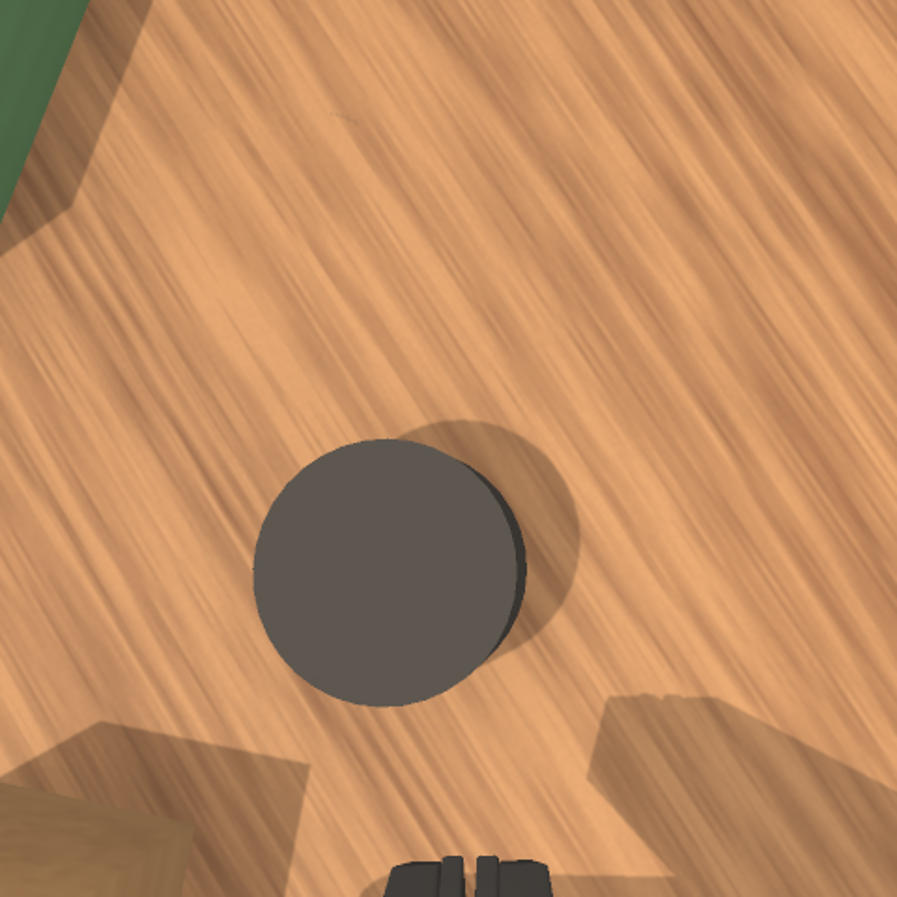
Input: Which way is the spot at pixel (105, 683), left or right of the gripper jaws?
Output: left
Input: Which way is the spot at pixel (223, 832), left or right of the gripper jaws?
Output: left
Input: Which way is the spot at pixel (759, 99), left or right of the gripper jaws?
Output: right
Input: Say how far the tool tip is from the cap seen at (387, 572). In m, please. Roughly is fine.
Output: 0.03 m
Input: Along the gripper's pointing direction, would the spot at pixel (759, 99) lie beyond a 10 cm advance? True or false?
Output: false
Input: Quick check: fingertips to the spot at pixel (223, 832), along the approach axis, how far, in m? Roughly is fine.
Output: 0.03 m
